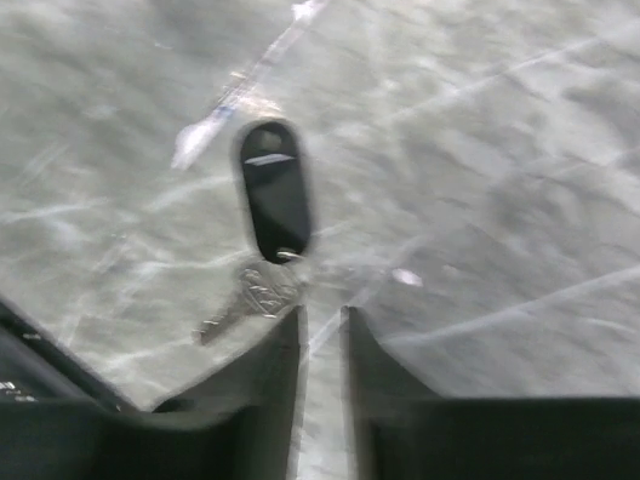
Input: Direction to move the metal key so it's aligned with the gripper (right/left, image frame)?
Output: Right.
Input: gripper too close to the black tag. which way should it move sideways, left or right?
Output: Right.
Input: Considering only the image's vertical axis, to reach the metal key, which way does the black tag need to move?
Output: Down.
